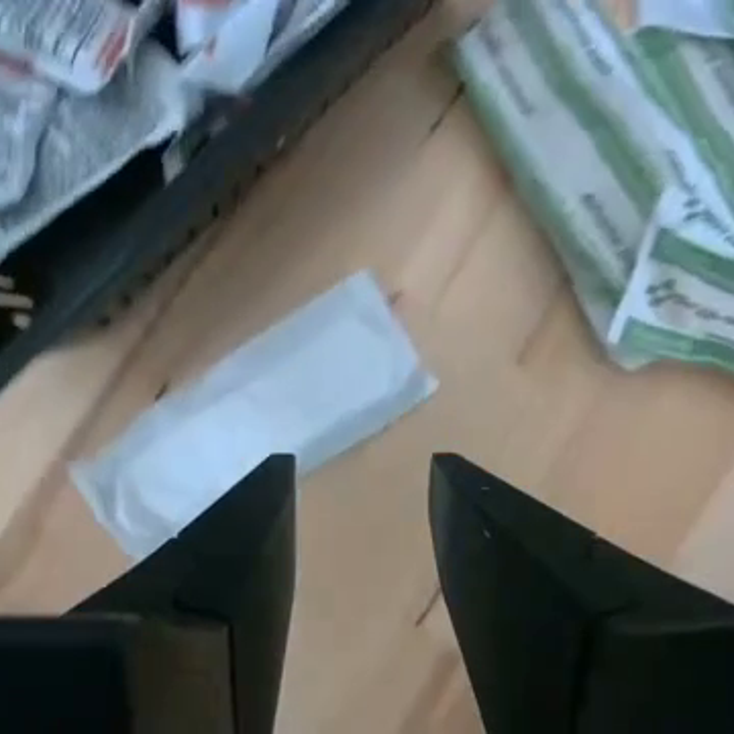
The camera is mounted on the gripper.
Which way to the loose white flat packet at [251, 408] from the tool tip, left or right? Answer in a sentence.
The answer is left.
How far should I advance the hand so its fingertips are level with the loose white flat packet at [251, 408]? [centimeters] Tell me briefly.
Approximately 4.7 centimeters.
